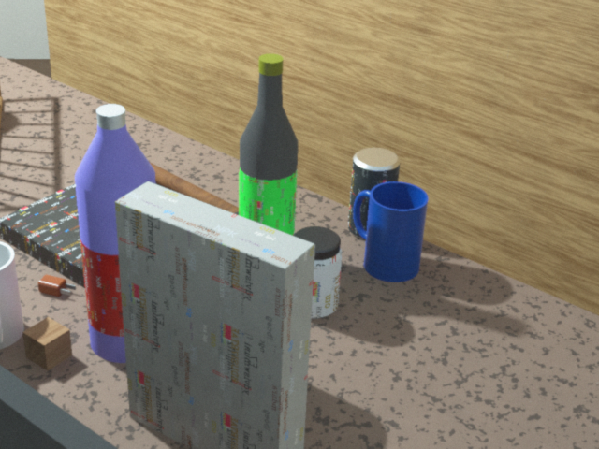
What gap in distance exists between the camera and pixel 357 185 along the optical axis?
1.374m

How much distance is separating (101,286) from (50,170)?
504 mm

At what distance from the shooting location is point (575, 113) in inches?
56.82

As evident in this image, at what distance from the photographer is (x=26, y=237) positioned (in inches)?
52.41

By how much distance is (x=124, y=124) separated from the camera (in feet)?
3.414

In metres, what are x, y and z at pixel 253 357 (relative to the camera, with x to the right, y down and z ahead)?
(-0.044, 0.127, 0.925)

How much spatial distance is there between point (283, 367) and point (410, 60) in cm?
81.6

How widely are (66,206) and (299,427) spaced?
0.580 m

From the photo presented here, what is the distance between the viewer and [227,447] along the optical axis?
39.69 inches

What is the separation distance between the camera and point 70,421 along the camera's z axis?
0.598 metres

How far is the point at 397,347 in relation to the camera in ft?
3.963

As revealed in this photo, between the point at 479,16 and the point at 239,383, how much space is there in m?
0.781

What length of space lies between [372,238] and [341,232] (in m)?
0.127

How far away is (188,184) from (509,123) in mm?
506

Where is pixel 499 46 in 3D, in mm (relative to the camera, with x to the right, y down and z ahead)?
(302, -269, 1479)

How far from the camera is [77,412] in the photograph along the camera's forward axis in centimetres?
108.7

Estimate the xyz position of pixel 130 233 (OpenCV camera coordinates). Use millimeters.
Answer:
(-164, 9, 944)

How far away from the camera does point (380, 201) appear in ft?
4.389
